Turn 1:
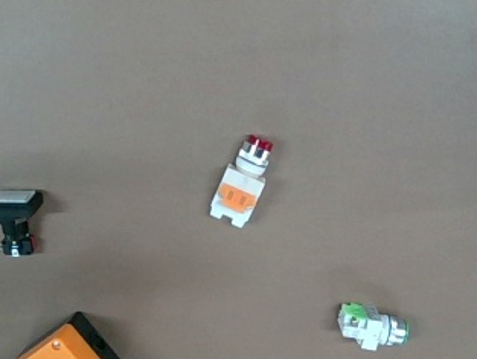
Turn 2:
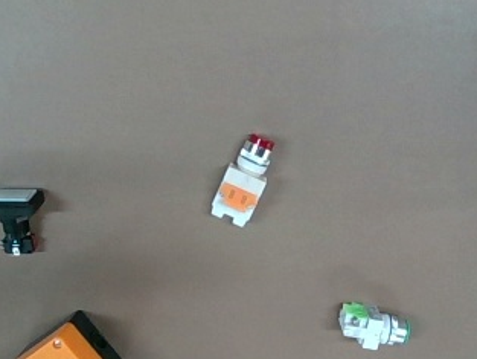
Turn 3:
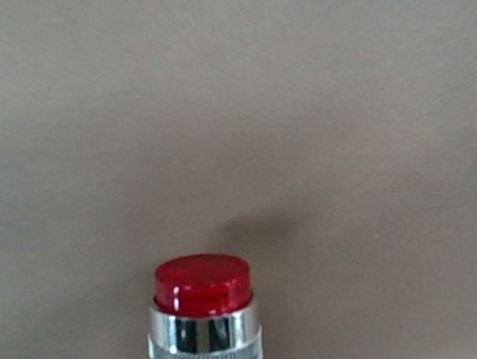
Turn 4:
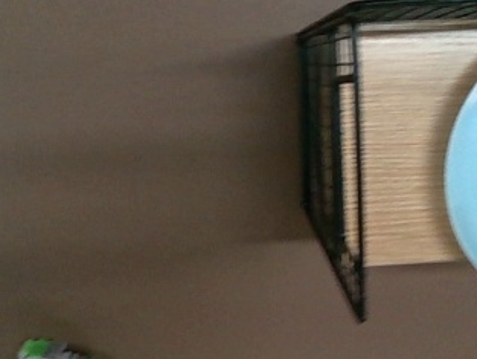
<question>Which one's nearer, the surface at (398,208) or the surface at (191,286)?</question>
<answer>surface at (398,208)</answer>
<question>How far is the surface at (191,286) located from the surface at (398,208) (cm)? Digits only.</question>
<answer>25.4</answer>
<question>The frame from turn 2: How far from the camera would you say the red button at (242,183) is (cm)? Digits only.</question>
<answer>53.1</answer>
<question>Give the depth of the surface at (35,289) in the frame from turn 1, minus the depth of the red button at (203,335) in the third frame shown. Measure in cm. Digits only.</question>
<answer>45.2</answer>
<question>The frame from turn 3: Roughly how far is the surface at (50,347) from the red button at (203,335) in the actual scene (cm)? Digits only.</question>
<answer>5.8</answer>
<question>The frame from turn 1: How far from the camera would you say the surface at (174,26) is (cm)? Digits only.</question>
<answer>53.3</answer>
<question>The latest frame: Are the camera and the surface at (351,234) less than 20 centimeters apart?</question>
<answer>No</answer>
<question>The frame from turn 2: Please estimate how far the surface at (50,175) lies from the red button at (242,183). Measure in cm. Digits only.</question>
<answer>18.6</answer>
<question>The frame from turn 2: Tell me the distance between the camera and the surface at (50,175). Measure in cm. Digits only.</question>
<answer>56.5</answer>
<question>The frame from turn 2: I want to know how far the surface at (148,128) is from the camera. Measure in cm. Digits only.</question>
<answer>55.3</answer>
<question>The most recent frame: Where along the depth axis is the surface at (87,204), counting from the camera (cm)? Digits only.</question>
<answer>54.2</answer>
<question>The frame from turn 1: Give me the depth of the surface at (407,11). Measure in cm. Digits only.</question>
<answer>52.3</answer>
